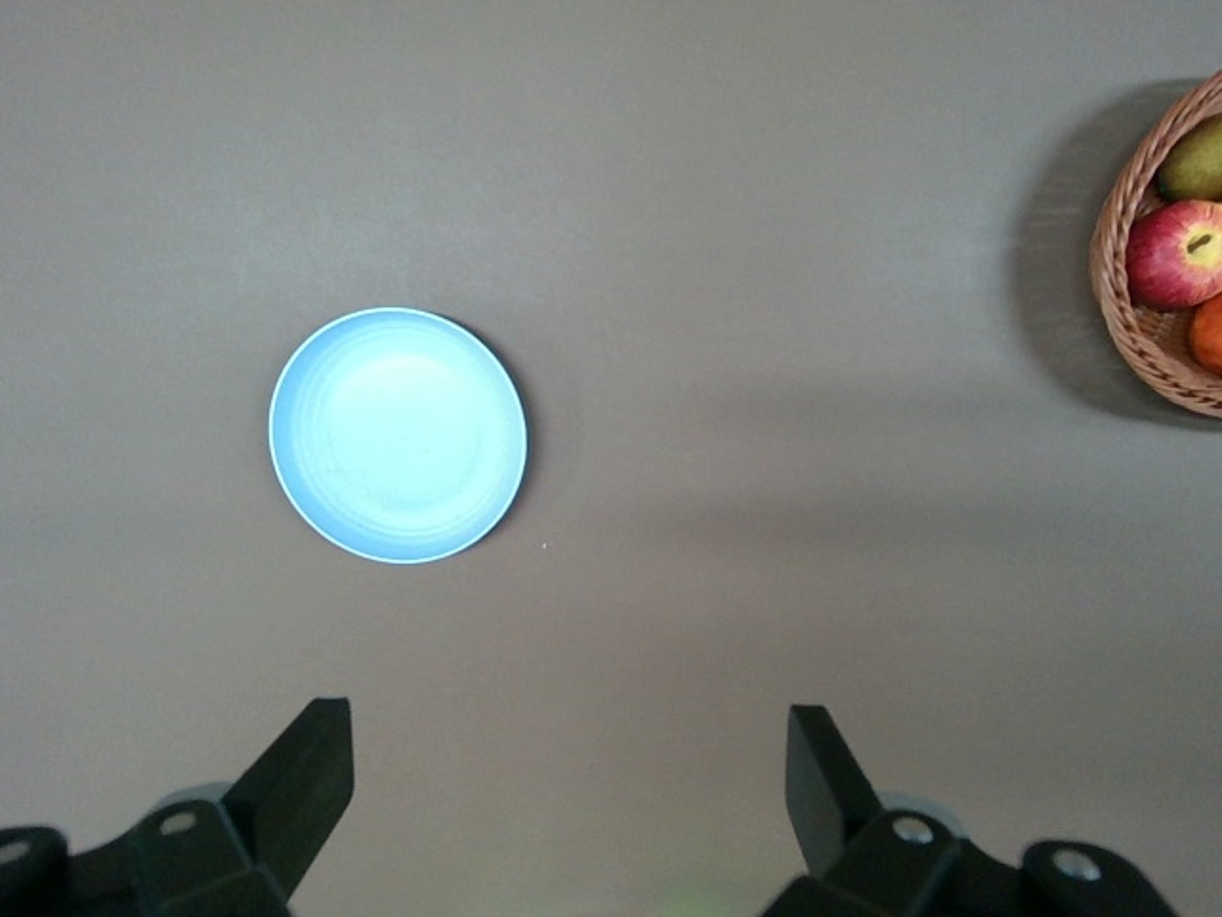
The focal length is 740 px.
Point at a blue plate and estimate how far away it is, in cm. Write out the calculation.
Pixel: (396, 428)
Opposite edges: (270, 435), (526, 435)
Apparent size = 526 - 270 = 256 px
Real size ≈ 19.7 cm
Depth = focal length * real size / apparent size = 740 * 19.7 / 256 = 56.9 cm
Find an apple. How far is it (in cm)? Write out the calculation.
Pixel: (1173, 258)
Opposite edges: (1174, 203), (1174, 308)
Apparent size = 308 - 203 = 105 px
Real size ≈ 7.0 cm
Depth = focal length * real size / apparent size = 740 * 7.0 / 105 = 49.3 cm
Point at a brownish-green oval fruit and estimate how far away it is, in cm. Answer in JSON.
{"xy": [1190, 172], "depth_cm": 49.8}
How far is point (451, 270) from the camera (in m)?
0.567
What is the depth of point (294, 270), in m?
0.567
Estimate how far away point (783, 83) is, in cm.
54.1
